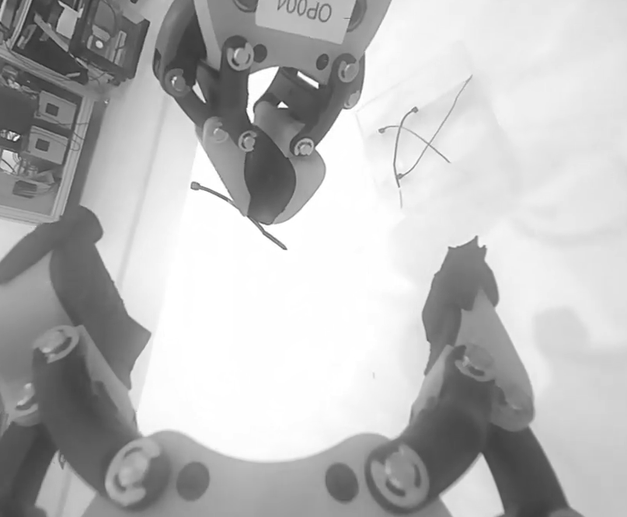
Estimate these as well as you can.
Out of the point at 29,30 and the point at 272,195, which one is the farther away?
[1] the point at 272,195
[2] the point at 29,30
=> 2
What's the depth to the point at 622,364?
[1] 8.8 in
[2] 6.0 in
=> 1
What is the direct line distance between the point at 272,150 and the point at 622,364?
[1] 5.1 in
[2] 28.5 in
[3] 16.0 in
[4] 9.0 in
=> 4
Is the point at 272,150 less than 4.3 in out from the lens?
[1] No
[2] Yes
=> 1
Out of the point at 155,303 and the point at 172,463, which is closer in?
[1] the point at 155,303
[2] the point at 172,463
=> 2
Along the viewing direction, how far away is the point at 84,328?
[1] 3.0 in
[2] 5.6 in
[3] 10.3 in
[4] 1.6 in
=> 1
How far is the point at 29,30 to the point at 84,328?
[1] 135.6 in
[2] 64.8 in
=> 1
